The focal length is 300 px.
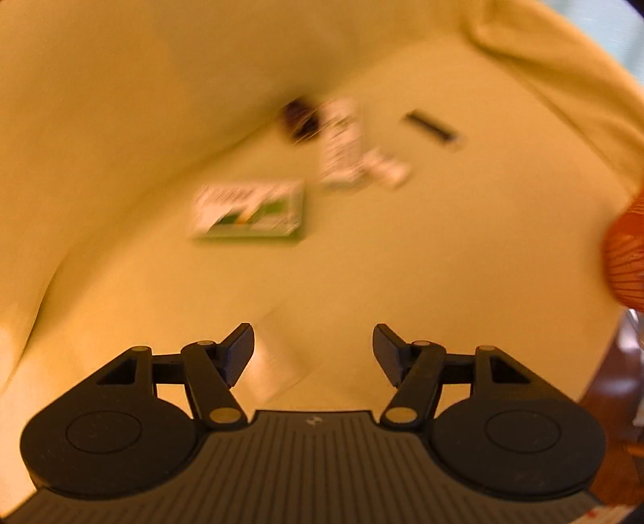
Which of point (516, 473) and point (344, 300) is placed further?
point (344, 300)

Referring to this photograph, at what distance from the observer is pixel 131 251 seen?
316 mm

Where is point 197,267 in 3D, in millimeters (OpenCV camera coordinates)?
(-121, 10, 301)

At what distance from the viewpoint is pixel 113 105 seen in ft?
0.651

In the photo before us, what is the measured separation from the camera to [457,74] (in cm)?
37.1

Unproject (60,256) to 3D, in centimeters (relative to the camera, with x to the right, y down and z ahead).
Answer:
(-33.2, -0.2, 28.9)

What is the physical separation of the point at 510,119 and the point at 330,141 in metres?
0.290

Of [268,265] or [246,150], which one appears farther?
[246,150]

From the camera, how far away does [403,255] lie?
286mm

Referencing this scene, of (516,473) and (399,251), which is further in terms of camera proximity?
(399,251)

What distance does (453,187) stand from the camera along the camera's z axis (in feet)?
1.007

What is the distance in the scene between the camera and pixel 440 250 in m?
0.285

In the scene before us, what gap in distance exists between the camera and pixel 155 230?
0.321 m

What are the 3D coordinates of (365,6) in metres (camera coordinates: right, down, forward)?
(0.068, -0.326, 0.280)

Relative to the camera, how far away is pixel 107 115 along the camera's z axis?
0.662ft

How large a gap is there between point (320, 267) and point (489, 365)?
220 mm

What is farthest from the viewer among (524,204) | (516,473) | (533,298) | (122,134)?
(524,204)

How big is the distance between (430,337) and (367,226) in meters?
0.126

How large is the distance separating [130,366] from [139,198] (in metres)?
0.314

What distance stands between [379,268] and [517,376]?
0.216 m

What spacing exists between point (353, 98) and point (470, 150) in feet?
0.550

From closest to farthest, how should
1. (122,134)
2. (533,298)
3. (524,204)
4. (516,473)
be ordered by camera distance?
(516,473) → (122,134) → (533,298) → (524,204)

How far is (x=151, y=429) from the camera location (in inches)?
1.98
